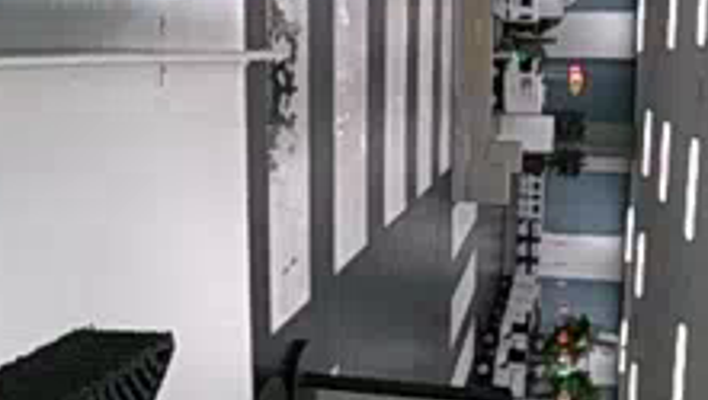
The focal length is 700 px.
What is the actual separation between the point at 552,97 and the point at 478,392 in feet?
34.626

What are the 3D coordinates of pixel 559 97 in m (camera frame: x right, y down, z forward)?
(3.791, -1.892, 12.427)

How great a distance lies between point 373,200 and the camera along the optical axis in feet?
13.064

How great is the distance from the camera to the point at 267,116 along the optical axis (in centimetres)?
255.0

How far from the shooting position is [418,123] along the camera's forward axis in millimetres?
4984

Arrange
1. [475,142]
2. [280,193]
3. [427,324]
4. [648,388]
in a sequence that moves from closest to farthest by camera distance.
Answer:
[280,193]
[427,324]
[475,142]
[648,388]

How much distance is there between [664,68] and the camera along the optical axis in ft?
33.306

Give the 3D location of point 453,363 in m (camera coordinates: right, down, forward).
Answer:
(1.086, 1.752, 7.570)

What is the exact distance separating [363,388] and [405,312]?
84.62 inches

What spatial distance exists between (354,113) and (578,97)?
32.057 feet

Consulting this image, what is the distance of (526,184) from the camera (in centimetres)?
1287.3

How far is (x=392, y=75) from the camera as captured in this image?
4.226m

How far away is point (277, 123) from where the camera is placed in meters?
2.609

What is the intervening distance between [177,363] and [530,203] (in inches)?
503.04

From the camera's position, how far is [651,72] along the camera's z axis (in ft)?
36.073

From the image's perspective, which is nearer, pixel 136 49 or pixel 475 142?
pixel 136 49

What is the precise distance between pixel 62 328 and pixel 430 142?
5.107m

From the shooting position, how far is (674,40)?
9441 mm

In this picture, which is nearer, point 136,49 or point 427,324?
point 136,49

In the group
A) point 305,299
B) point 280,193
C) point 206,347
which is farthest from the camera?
point 305,299

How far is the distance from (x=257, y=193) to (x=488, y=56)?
219.67 inches

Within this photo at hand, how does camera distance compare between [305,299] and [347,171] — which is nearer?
[305,299]

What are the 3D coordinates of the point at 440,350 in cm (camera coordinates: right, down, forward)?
(82.8, 140.7, 660.8)
